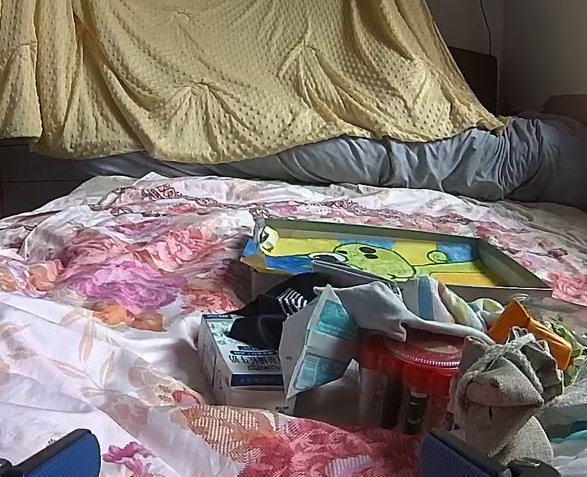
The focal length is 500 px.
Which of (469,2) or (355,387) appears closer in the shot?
(355,387)

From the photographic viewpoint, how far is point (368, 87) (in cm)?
144.6

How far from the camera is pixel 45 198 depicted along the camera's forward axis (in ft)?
4.722

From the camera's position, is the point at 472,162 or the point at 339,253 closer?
the point at 339,253

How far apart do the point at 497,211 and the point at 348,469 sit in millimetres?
1098

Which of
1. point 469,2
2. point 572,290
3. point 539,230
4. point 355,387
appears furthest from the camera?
point 469,2

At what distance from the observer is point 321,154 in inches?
53.21

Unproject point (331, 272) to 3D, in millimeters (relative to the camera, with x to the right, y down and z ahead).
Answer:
(36, 32, 472)

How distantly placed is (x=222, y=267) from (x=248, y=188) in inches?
21.81

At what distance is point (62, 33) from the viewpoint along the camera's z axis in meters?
1.269

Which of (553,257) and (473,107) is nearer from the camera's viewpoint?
(553,257)

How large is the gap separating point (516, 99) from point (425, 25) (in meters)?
0.602

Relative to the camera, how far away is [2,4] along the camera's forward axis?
1.115 m

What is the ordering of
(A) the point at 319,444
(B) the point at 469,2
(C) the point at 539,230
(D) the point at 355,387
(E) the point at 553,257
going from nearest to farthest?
(A) the point at 319,444 < (D) the point at 355,387 < (E) the point at 553,257 < (C) the point at 539,230 < (B) the point at 469,2

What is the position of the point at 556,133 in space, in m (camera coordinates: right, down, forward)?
(0.831, -0.359, 1.406)

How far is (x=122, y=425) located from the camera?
0.890ft

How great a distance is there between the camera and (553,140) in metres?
1.393

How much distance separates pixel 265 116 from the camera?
4.445 ft

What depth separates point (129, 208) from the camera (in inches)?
35.00

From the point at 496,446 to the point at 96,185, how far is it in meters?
1.159

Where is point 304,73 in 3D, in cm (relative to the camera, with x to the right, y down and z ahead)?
(3.9, -52.0, 150.9)

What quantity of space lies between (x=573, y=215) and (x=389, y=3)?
3.074 ft

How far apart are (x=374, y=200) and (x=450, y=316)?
0.742 metres
